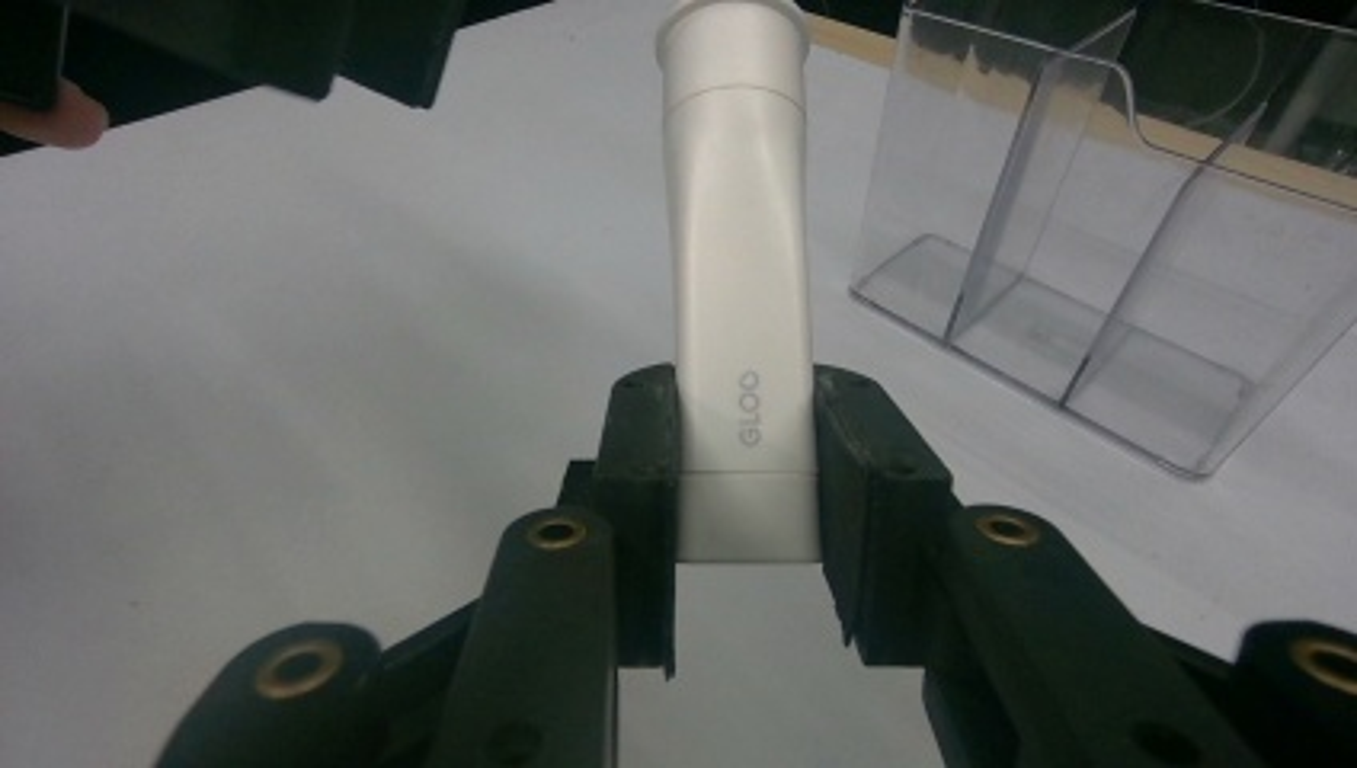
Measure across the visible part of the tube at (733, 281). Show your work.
Real size ≈ 1.6 cm
Opposite edges: (674, 283), (806, 280)
Size in pixels = √((806 - 674)² + (283 - 280)²) = 132 px
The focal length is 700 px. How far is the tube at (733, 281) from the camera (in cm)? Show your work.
Distance = focal length · real size / size in pixels = 700 · 1.6 / 132 = 8.5 cm
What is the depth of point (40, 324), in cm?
25.2
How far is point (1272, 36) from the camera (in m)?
0.192
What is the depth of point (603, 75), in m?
0.404
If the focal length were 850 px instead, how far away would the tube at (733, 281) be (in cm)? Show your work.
Distance = focal length · real size / size in pixels = 850 · 1.6 / 132 = 10.3 cm
